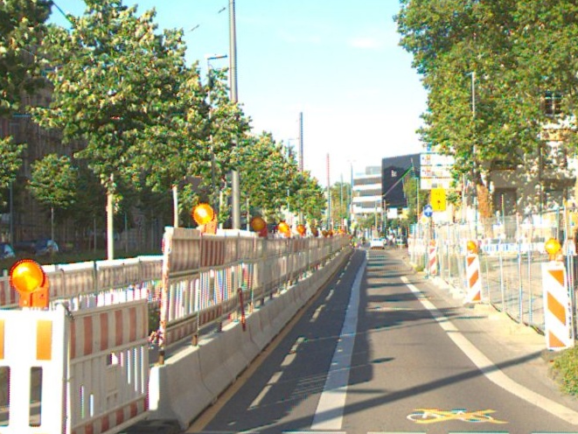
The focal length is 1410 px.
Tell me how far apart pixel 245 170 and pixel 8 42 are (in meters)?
40.3

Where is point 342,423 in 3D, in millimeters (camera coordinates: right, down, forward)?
(458, 1692, 12151)

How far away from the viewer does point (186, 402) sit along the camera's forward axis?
1208 cm

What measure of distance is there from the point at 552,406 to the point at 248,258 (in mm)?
7105

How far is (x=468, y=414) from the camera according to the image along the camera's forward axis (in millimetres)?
12753

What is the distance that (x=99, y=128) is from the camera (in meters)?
25.8

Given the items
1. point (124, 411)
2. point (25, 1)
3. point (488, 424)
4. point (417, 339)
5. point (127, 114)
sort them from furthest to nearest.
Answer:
point (127, 114) → point (417, 339) → point (25, 1) → point (488, 424) → point (124, 411)

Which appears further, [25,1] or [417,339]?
[417,339]

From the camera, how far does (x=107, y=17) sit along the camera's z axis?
2649 cm

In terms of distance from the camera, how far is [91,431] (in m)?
9.66

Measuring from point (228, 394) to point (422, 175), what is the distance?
5453 cm

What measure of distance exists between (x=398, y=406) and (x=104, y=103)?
43.6ft

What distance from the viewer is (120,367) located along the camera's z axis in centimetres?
1043

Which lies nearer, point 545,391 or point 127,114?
point 545,391

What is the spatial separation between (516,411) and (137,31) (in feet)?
48.5

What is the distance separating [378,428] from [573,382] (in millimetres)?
3673

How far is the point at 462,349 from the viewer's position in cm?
2048

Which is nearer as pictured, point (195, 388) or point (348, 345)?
point (195, 388)

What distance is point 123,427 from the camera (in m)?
10.4

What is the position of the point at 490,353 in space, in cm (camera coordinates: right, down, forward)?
(288, 186, 2000)

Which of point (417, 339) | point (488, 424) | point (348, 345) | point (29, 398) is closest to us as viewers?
point (488, 424)

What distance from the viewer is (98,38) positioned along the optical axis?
26196mm

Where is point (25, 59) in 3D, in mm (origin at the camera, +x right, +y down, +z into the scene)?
(-2962, -1700, 16351)
